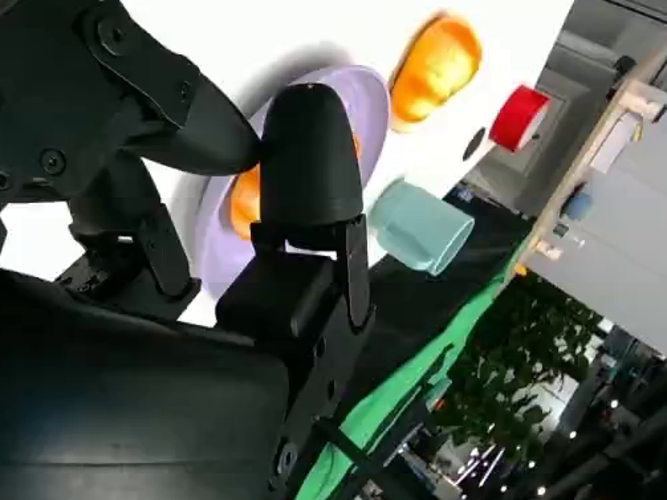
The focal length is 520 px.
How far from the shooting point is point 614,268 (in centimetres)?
244.1

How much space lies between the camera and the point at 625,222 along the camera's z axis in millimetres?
2286

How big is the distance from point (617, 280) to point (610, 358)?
2230mm

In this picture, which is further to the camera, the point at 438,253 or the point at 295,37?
the point at 438,253

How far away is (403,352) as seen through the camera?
3.239 ft

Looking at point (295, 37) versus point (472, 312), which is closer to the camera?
point (295, 37)

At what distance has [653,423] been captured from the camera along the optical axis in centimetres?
421.9

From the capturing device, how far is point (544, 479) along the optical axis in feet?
14.621

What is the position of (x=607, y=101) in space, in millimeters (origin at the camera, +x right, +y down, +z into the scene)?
(994, -542, 1937)

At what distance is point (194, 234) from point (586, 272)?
8.365ft

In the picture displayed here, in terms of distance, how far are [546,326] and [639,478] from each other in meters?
1.595

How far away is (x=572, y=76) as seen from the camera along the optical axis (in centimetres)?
205.4

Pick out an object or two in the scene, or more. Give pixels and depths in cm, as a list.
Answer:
- plate (365, 101): 38.8 cm

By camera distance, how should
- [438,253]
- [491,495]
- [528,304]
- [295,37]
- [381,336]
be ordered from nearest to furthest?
1. [295,37]
2. [438,253]
3. [381,336]
4. [528,304]
5. [491,495]

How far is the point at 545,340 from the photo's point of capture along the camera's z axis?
12.599 ft

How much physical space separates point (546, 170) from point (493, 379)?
86.77 inches

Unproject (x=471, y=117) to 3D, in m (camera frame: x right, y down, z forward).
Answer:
(0.180, -0.174, 0.692)

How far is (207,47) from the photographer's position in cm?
25.1
